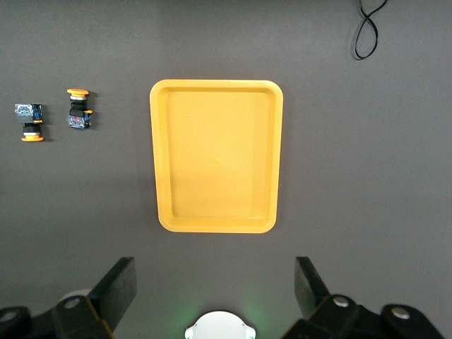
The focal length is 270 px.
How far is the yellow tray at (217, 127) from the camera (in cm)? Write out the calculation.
True span ~ 33.3 cm
Edge pixels: (216, 80), (216, 232)
Span in the image = 232 - 80 = 152 px
Distance = focal length * true span / span in the image = 270 * 33.3 / 152 = 59.2 cm
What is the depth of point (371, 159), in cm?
59.8
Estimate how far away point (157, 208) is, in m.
0.645
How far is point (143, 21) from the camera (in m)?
0.533
